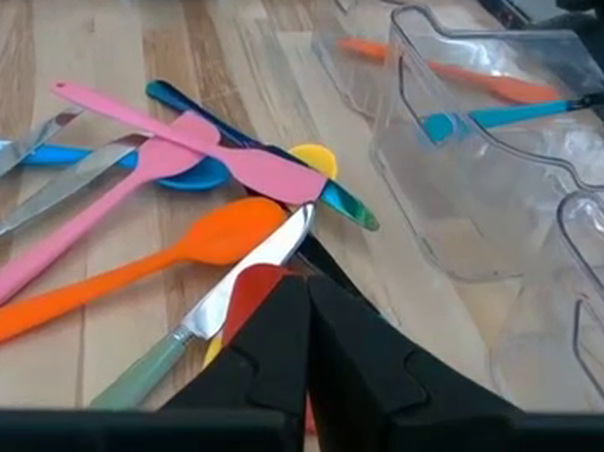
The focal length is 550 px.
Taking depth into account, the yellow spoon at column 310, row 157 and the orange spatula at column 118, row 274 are 16 cm apart.
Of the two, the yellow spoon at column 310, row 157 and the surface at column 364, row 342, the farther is the yellow spoon at column 310, row 157.
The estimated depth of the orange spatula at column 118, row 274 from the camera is 30 cm.
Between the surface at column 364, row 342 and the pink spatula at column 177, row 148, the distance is 31 cm.
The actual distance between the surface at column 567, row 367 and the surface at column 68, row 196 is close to 31 cm.
